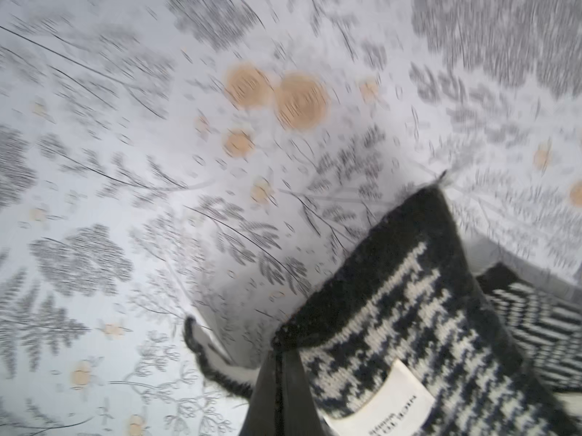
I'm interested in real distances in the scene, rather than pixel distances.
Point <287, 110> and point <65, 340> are 23.9 cm apart.
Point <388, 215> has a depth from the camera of 18.9 cm.
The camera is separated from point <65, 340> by 18.1 cm.
